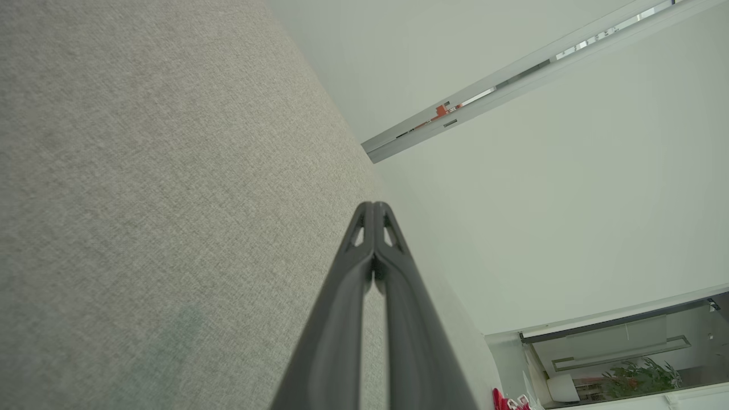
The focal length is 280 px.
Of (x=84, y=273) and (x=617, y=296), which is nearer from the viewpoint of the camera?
(x=84, y=273)

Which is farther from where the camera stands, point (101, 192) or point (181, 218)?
point (181, 218)

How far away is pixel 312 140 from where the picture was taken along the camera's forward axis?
294 mm

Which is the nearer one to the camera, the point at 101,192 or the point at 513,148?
the point at 101,192

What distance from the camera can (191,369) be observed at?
132 millimetres

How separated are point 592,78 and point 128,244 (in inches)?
33.09

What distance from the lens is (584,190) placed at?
755 mm

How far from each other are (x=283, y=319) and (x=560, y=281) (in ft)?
3.582

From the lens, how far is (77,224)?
115 millimetres

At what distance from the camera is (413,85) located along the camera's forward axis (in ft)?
2.213

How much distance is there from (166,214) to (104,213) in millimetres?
26

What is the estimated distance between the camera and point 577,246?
0.864 metres

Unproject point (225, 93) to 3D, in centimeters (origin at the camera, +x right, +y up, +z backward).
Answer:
(-10.8, 7.9, -21.3)

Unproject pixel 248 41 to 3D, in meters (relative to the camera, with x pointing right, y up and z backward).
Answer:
(-0.115, 0.153, -0.271)

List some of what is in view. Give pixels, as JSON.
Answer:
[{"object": "green potted plant", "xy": [641, 378]}]

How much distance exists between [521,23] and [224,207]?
0.686 m

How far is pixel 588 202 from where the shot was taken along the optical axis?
0.772 meters

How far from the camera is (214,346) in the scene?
144 mm
